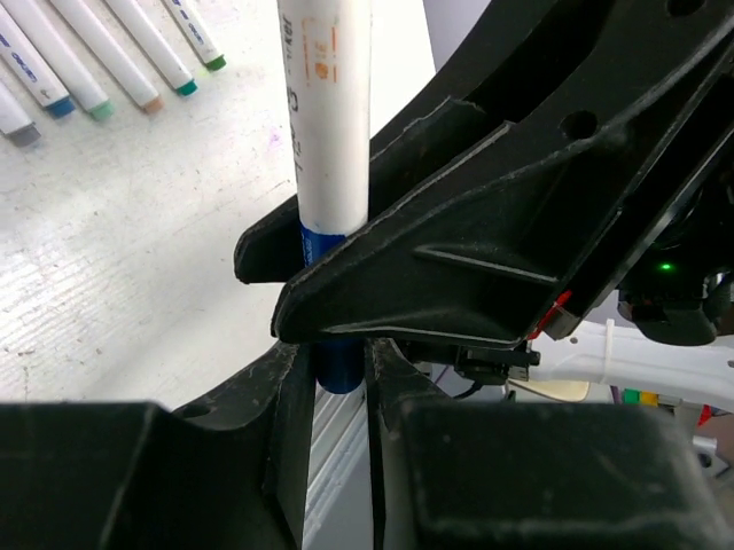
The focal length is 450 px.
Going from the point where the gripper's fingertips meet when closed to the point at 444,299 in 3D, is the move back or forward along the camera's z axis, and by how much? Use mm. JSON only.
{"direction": "back", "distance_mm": 29}

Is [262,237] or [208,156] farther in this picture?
[208,156]

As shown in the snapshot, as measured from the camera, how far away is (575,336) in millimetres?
421

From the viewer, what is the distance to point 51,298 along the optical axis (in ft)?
0.704

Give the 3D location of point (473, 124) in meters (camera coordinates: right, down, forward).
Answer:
(0.030, -0.041, 0.119)

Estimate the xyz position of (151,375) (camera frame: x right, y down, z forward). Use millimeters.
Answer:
(-121, 56, 262)

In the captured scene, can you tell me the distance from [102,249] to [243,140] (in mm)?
126

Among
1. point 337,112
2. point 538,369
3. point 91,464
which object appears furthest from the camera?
point 538,369

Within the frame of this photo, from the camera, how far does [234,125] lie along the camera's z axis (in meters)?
0.306

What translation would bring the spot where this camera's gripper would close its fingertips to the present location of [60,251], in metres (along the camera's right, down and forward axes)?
(-0.140, -0.030, 0.068)

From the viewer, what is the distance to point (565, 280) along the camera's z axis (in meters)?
0.121

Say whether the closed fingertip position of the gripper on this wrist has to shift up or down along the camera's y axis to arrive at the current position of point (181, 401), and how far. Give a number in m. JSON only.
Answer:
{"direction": "down", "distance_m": 0.060}

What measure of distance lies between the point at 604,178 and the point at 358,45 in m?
0.069

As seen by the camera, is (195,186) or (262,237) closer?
(262,237)

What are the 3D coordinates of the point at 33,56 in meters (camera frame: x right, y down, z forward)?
(-0.142, -0.097, 0.195)

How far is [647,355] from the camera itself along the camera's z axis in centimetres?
39.6

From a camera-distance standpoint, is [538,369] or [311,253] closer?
[311,253]

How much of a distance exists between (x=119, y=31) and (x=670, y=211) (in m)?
0.266

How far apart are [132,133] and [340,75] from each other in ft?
0.696

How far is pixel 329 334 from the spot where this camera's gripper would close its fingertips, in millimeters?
46

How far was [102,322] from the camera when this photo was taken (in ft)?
0.775

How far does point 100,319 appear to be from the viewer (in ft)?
0.771

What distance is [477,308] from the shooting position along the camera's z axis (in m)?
0.130

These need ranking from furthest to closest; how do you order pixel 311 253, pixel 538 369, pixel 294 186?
pixel 538 369 → pixel 294 186 → pixel 311 253

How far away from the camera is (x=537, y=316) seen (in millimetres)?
128

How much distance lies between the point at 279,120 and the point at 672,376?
1.289 feet

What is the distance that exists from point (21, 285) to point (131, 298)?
0.054 meters
